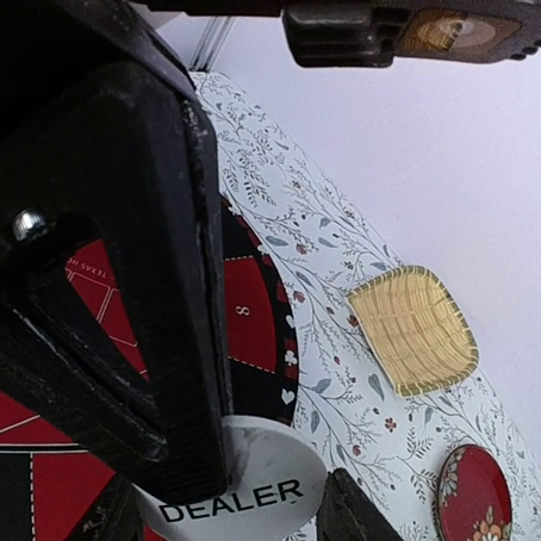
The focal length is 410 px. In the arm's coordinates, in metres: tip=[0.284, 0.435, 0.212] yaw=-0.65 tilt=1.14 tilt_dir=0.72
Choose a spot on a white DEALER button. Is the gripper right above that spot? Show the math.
White DEALER button: at (248, 501)
Going straight down, the gripper lands at: (231, 490)
Error right in the picture ≈ 0.001 m
Error up in the picture ≈ -0.003 m
Picture right, in the arm's axes = (cos(yaw), sin(yaw)) = (cos(-0.65), sin(-0.65)) = (0.796, -0.605)
Picture up, in the arm's axes = (-sin(yaw), cos(yaw)) = (0.605, 0.796)
Move = error right × picture right + error up × picture up = 0.001 × (0.796, -0.605) + (-0.003) × (0.605, 0.796) = (-0.001, -0.003) m
Target = tip + move = (0.284, 0.435) + (-0.001, -0.003) = (0.283, 0.432) m
Distance to move = √((-0.001)² + (-0.003)²) = 0.003 m
Lined up (within 0.02 m)? 0.003 < 0.02, so yes
